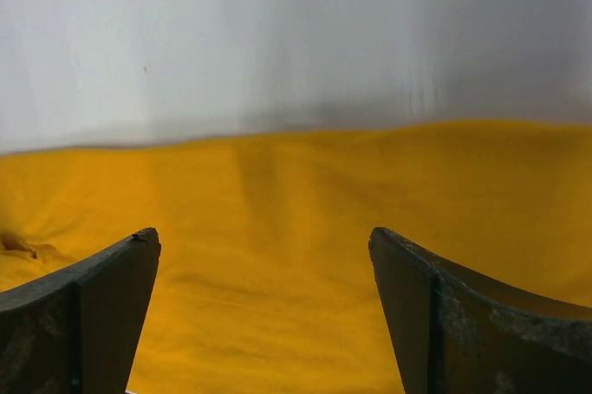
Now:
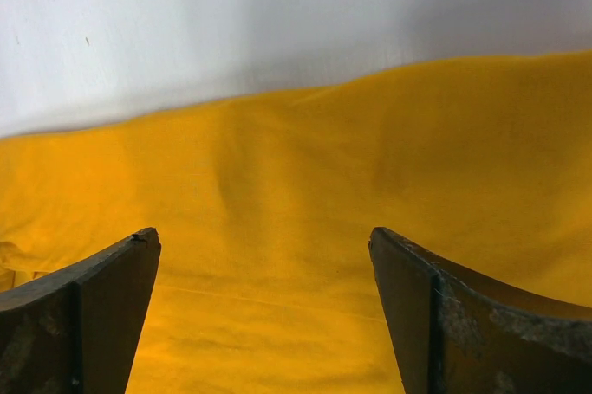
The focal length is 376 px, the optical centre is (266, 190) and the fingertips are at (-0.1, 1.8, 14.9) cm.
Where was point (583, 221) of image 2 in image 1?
out of view
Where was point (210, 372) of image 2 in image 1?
[235, 378]
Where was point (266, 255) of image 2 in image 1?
[300, 274]
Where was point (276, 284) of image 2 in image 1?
[308, 302]
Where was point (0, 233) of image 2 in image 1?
[42, 236]
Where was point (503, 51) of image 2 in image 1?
[522, 117]
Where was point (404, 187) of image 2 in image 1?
[432, 224]
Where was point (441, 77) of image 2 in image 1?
[464, 134]
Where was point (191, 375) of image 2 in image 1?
[217, 380]
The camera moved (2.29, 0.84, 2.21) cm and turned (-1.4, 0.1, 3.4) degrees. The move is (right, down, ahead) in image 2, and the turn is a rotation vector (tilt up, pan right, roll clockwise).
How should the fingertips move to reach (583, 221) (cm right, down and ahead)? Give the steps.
Same point in image 1: out of view, so can't triangulate
Depth ≈ 13.7 cm
Right of the camera ≈ 11.7 cm
Down from the camera ≈ 1.1 cm
From the fingertips = (right, down, depth) - fingertips = (11.7, 1.1, 13.7) - (-0.1, 1.8, 14.9) = (11.8, -0.7, -1.2) cm
Is that point where the fingertips would close? no
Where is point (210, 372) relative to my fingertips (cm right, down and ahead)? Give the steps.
Same point in image 1: (235, 378)
Lens distortion: small
With the camera's turn undone = (235, 378) rotated by (1.4, -0.1, -3.4) degrees = (246, 368)
Disparity in x = 246 - 210 = 36 px
Pixels from centre = 246 - 266 = -20 px
Depth = (focal length · move right - pixels from centre · move ahead) / disparity = (376 · 2.29 - (-20) · 2.21) / 36 = (861.04 - (-44.2)) / 36 = 905.24 / 36 = 25.1 cm
Right of the camera = (x - centre x) · depth / focal length = (210 - 266) · 25.1 / 376 = -3.7 cm
Down from the camera = (y - centre y) · depth / focal length = (372 - 190) · 25.1 / 376 = 12.1 cm
From the fingertips = (right, down, depth) - fingertips = (-3.7, 12.1, 25.1) - (-0.1, 1.8, 14.9) = (-3.6, 10.3, 10.2) cm
Is that point where the fingertips would close? no
